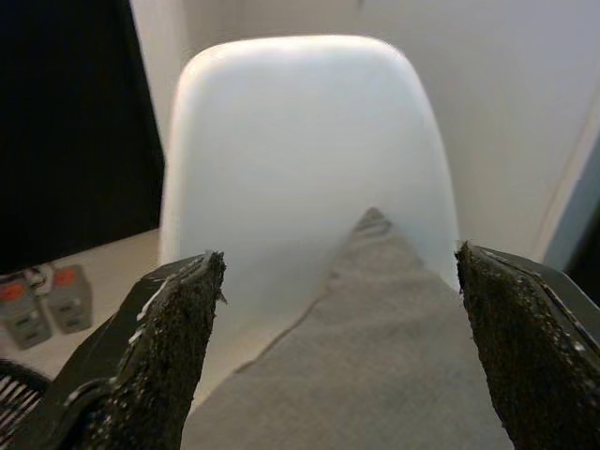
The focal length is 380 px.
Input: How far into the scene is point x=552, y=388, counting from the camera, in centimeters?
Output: 6.5 centimeters
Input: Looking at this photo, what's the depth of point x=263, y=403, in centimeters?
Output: 29.0 centimeters
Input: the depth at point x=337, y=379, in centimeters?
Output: 30.5 centimeters
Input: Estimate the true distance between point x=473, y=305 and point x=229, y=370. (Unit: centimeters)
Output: 31.8 centimeters
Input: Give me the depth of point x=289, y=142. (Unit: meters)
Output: 0.376 meters
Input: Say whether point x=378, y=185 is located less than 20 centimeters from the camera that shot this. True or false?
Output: False
